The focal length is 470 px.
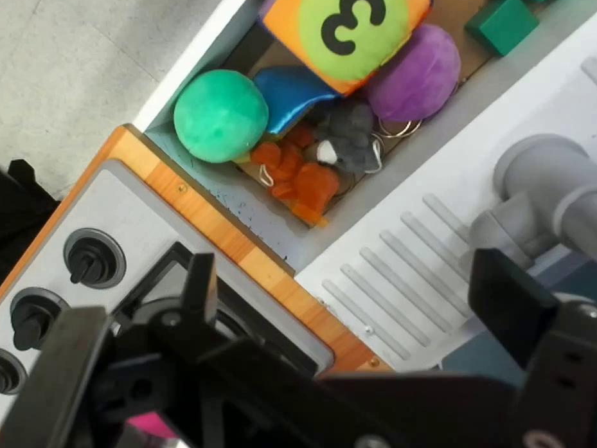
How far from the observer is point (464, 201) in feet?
1.003

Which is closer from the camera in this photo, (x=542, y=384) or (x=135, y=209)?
(x=542, y=384)

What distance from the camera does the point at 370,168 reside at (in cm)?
35.7

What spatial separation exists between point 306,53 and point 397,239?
0.438 ft

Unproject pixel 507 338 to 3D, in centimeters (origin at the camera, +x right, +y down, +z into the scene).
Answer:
(6.2, 3.4, 14.4)

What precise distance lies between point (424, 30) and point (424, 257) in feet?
0.496

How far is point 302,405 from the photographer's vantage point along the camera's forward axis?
8.4 centimetres

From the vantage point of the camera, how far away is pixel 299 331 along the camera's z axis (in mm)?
344

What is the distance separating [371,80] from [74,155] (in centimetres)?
81.3

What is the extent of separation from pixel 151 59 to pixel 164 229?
0.639m

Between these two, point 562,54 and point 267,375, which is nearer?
point 267,375

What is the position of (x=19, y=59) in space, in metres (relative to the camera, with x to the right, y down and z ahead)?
(-0.550, -0.325, 0.900)

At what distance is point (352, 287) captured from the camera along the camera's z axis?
33.6 cm

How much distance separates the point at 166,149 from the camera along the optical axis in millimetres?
342

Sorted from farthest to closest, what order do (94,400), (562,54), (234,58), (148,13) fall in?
1. (148,13)
2. (234,58)
3. (562,54)
4. (94,400)

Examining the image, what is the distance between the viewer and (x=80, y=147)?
94.7cm

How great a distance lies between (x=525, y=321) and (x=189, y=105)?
258 mm

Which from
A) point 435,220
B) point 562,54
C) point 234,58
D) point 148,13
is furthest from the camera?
point 148,13

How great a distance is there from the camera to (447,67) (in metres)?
0.326

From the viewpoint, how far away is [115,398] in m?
0.092

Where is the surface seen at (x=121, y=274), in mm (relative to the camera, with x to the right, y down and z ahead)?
(-130, 37, 341)

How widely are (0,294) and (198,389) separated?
1.193 feet

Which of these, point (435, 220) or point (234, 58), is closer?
point (435, 220)
